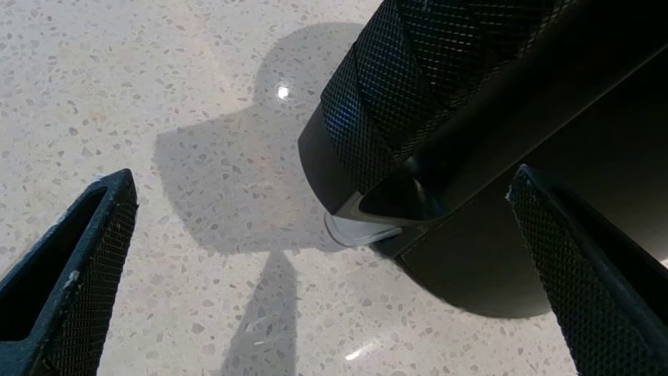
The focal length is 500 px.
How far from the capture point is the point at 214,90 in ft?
0.805

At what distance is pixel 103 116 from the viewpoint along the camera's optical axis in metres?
0.218

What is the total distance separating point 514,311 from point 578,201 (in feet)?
0.451

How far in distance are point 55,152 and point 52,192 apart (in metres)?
0.019

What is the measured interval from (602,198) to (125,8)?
233mm

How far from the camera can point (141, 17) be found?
0.252 m

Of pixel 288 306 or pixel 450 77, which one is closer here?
pixel 450 77

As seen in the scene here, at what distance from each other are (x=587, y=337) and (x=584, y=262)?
14 millimetres

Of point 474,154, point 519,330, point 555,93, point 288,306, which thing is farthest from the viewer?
point 519,330

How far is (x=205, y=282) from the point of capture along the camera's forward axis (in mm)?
201

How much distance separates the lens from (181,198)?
214 millimetres

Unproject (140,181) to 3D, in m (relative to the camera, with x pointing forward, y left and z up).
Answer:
(0.210, 0.085, 0.003)

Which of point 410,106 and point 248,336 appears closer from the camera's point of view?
point 410,106

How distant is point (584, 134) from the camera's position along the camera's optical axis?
15.1 cm

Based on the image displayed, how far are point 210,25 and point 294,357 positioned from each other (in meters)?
0.177

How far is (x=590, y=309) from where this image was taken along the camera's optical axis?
0.308 feet

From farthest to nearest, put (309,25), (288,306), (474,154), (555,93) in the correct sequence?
(309,25), (288,306), (474,154), (555,93)

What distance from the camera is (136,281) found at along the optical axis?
0.191 metres

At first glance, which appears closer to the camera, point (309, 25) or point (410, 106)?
point (410, 106)

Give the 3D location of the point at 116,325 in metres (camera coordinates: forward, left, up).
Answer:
(0.181, 0.084, -0.053)

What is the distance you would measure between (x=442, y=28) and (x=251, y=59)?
174 millimetres

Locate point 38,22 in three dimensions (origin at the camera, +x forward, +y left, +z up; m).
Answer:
(0.229, 0.144, 0.081)

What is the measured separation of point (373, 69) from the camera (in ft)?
0.399
